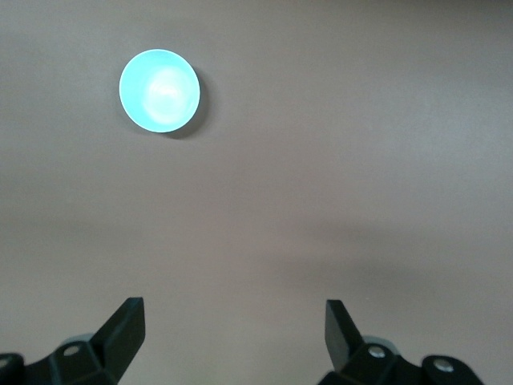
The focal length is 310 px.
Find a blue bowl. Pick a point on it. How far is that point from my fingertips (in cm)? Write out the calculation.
Where the fingertips would meet: pixel (238, 306), depth: about 16.4 cm
Blue bowl: pixel (159, 84), depth: about 49.4 cm
Forward = object depth - fingertip depth = 49.4 - 16.4 = 33.0 cm
Right of the fingertips: about -14.8 cm
Down from the fingertips: about -23.4 cm
Total distance = sqrt(forward^2 + right^2 + down^2) = sqrt(33.0^2 + (-14.8)^2 + (-23.4)^2) = 43.1 cm
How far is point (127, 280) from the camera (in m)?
0.557
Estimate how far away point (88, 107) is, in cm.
50.4
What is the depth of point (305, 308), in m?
0.574
